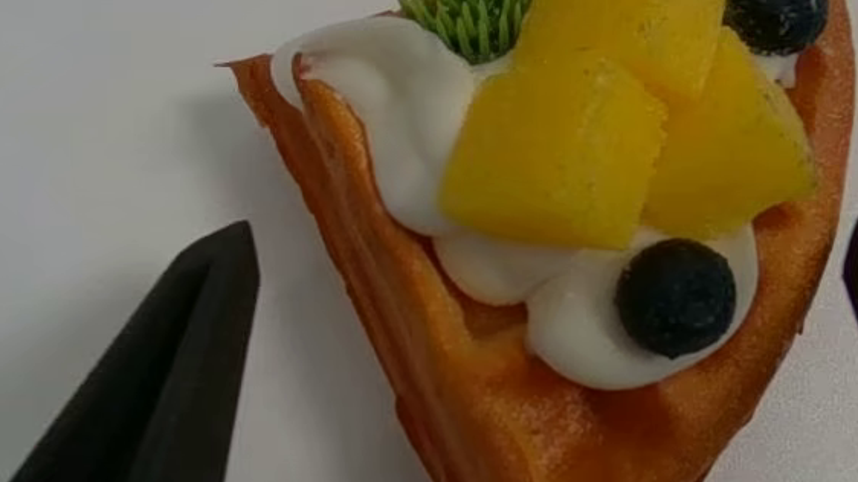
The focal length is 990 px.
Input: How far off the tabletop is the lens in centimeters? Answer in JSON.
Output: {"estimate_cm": 15.7}
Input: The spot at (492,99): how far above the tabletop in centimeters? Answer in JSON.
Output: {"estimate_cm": 5.2}
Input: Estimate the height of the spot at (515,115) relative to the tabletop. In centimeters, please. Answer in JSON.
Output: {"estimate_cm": 5.4}
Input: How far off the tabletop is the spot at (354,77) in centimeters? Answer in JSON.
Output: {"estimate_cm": 4.1}
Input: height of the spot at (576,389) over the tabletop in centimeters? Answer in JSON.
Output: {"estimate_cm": 3.7}
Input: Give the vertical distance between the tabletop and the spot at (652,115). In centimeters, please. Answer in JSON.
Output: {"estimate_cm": 5.4}
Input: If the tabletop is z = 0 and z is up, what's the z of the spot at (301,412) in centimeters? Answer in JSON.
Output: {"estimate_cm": 0.0}
